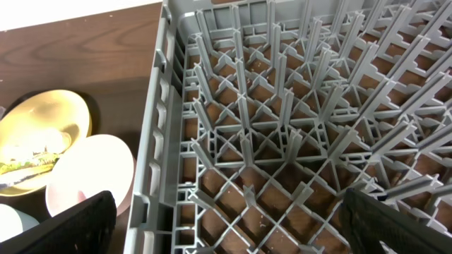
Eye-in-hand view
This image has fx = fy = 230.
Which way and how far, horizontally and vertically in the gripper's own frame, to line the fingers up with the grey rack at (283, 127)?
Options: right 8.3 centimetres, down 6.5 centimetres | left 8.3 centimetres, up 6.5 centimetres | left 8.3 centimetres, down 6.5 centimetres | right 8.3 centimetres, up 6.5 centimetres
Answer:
right 8.3 centimetres, down 6.5 centimetres
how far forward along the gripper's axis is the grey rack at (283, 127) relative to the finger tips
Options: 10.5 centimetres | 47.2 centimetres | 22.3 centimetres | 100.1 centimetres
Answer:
22.3 centimetres
